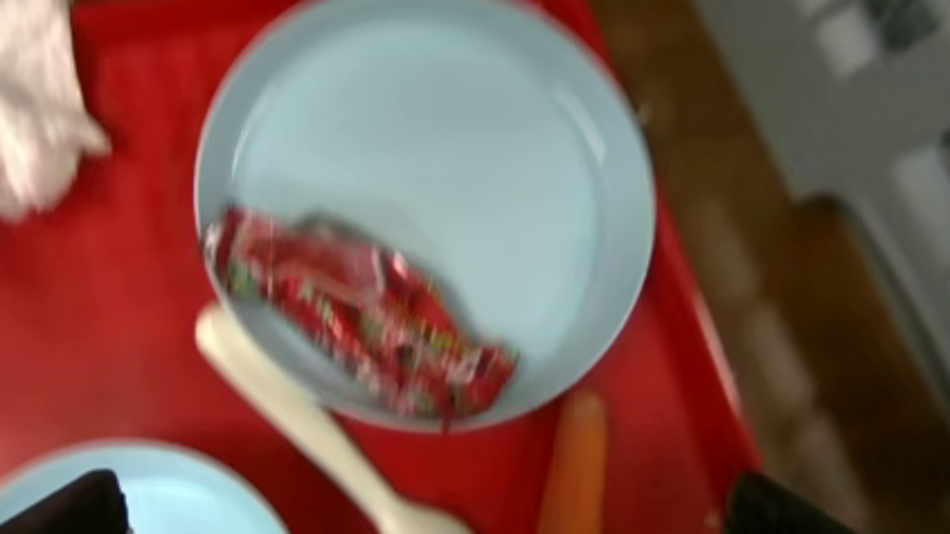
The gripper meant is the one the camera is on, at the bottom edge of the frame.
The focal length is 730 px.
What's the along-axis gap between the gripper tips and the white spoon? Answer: 137 mm
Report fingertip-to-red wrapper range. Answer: 193 mm
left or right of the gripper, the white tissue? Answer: Left
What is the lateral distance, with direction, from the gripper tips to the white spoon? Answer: Left: 25 mm
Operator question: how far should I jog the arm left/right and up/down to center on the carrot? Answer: Right: 49 mm / down: 141 mm
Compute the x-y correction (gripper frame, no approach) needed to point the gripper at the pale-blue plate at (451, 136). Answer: Right: 9 mm / down: 23 mm
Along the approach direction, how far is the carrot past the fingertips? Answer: 127 mm
